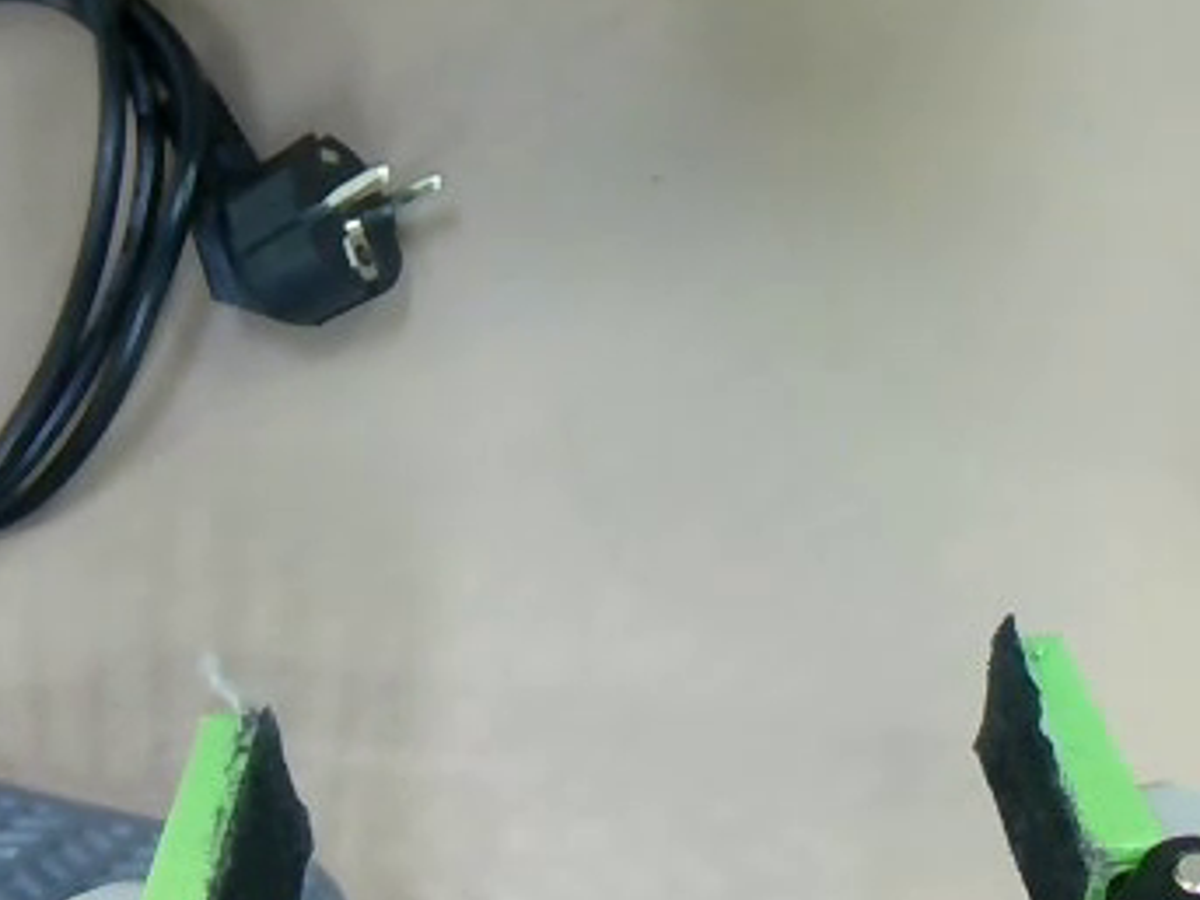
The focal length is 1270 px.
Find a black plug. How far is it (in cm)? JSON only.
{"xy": [295, 232], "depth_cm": 25.2}
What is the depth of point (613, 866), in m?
0.283
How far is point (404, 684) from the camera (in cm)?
28.4
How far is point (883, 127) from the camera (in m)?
0.276
